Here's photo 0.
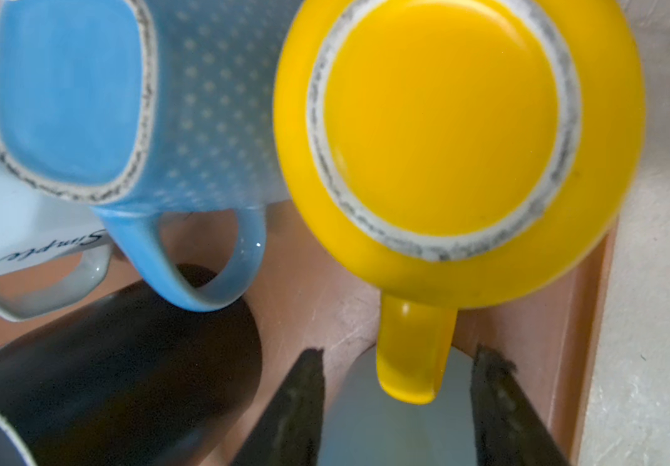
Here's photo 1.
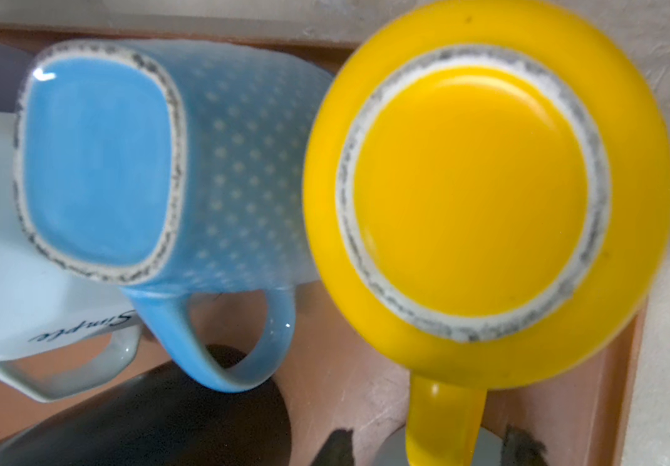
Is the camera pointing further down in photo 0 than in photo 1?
yes
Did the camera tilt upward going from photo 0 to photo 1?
yes
